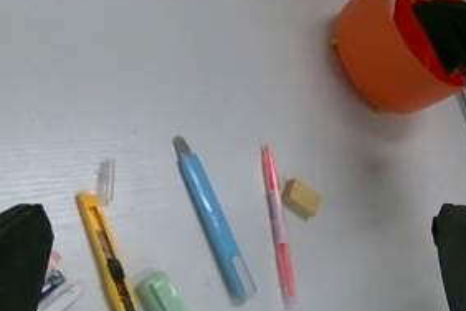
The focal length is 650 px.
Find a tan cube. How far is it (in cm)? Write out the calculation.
Position in the image: (301, 197)
Endpoints: (284, 186), (317, 211)
Apparent span = √((317 - 284)² + (211 - 186)²) = 41 px
True span ≈ 3.8 cm
Depth = focal length · true span / apparent span = 650 · 3.8 / 41 = 60.2 cm
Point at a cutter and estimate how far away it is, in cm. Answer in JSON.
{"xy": [108, 258], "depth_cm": 45.4}
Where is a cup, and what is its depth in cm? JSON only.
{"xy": [379, 55], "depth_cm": 64.2}
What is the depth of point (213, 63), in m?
0.591
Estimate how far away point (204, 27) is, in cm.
60.0
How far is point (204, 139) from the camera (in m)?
0.553
